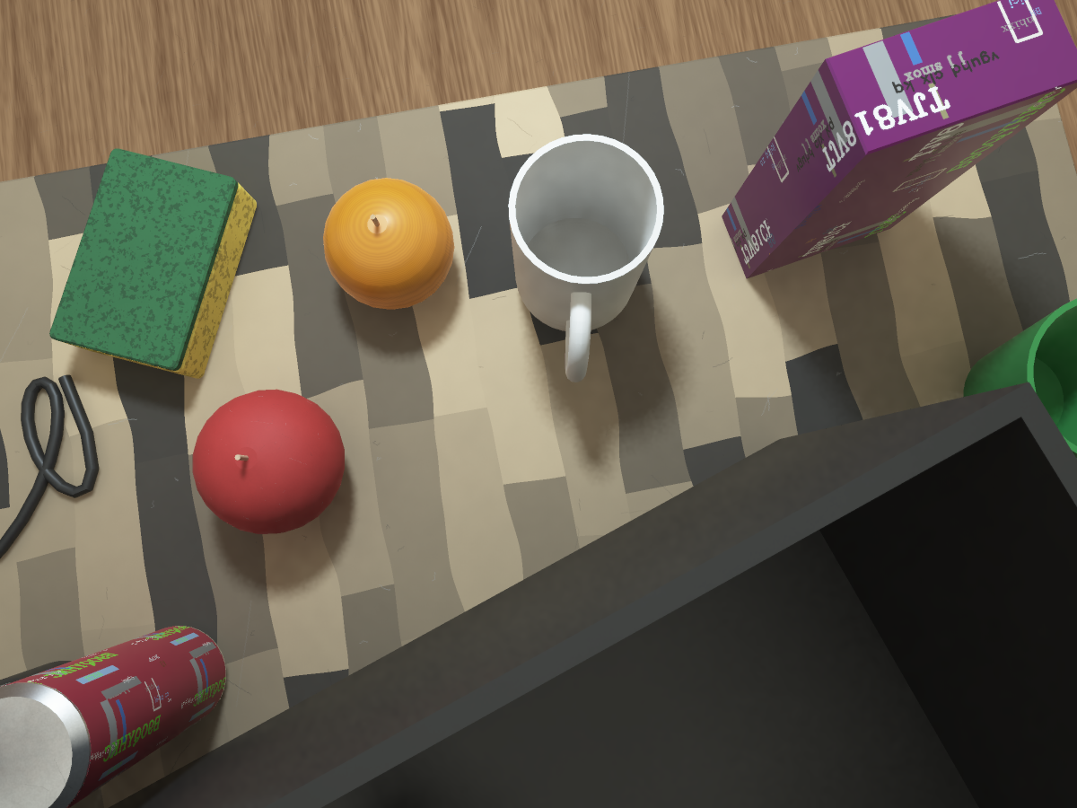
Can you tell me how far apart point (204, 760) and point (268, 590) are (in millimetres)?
87

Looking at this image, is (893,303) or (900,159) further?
(893,303)

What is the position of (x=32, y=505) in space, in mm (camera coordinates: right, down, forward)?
(-279, 56, 420)

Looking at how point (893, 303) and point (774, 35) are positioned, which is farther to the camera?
point (774, 35)

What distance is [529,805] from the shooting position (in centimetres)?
40.4

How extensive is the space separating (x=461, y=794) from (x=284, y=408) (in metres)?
0.224

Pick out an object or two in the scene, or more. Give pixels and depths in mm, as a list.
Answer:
- box (897,128): 279 mm

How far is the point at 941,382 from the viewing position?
43.3 cm

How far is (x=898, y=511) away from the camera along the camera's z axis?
1.028ft

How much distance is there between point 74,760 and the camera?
0.925 ft

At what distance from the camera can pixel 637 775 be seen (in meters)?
0.405

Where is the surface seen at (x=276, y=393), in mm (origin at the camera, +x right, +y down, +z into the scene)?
(-132, -5, 384)

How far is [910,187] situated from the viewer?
0.356 meters

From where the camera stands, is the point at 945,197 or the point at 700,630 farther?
the point at 945,197

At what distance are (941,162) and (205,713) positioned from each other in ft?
1.454

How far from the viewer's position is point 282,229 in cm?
44.4

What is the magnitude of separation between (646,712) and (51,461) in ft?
1.162

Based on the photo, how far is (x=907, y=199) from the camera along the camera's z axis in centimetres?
38.1
